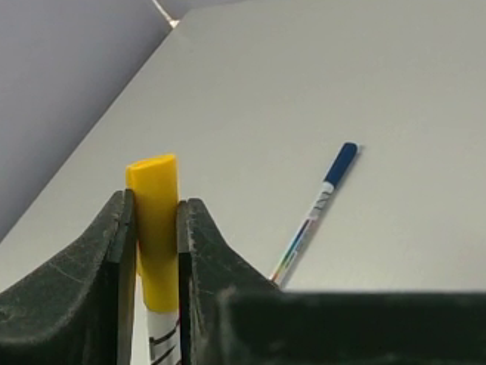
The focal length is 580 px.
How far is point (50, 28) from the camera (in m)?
0.828
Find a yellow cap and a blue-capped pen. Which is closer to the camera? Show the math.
Yellow cap: at (151, 179), depth: about 14.2 cm
Blue-capped pen: at (347, 151), depth: about 47.2 cm
Compare the depths: 14.2 < 47.2
Answer: yellow cap
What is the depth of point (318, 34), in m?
0.634
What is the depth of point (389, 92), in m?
0.504
